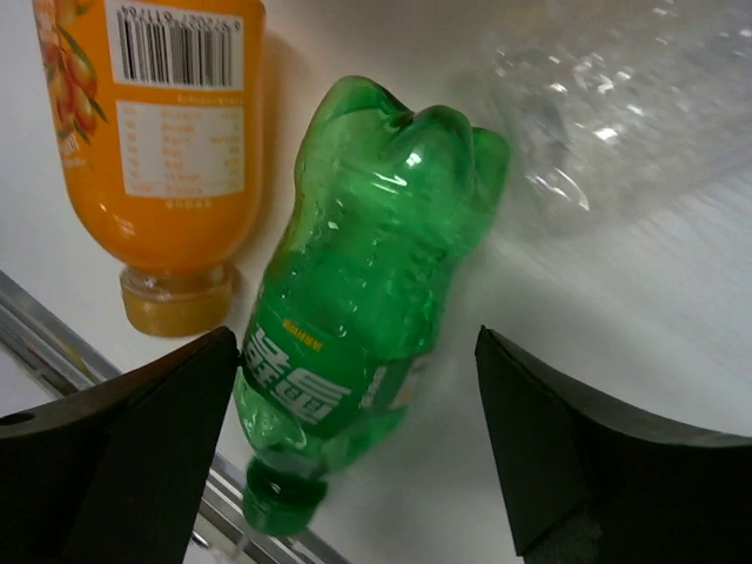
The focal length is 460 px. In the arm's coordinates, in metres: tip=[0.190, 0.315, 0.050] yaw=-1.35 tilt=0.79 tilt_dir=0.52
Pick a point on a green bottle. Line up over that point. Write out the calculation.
Green bottle: pixel (364, 282)
Spot straight below the gripper: (356, 340)
Gap right in the picture: about 0.008 m
Gap up in the picture: about 0.021 m
Picture right, in the arm's axes = (cos(yaw), sin(yaw)) = (cos(-1.35), sin(-1.35)) = (0.219, -0.976)
Picture up, in the arm's axes = (-sin(yaw), cos(yaw)) = (0.976, 0.219)
Move = gap right * picture right + gap up * picture up = 0.008 * (0.219, -0.976) + 0.021 * (0.976, 0.219) = (0.022, -0.003) m
Goal = tip + move = (0.190, 0.315) + (0.022, -0.003) = (0.212, 0.312) m
Length of the move = sqrt(0.022^2 + (-0.003)^2) = 0.022 m
Lined up before the move (within 0.02 m)? 0.022 >= 0.02, so no
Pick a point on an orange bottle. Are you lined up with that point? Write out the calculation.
Orange bottle: pixel (159, 153)
Spot straight below the gripper: (356, 340)
Gap right in the picture: about -0.051 m
Gap up in the picture: about 0.057 m
Picture right, in the arm's axes = (cos(yaw), sin(yaw)) = (cos(-1.35), sin(-1.35)) = (0.219, -0.976)
Picture up, in the arm's axes = (-sin(yaw), cos(yaw)) = (0.976, 0.219)
Move = gap right * picture right + gap up * picture up = -0.051 * (0.219, -0.976) + 0.057 * (0.976, 0.219) = (0.044, 0.062) m
Goal = tip + move = (0.190, 0.315) + (0.044, 0.062) = (0.234, 0.377) m
Length of the move = sqrt(0.044^2 + 0.062^2) = 0.076 m
Lined up (within 0.02 m)? 0.076 >= 0.02, so no
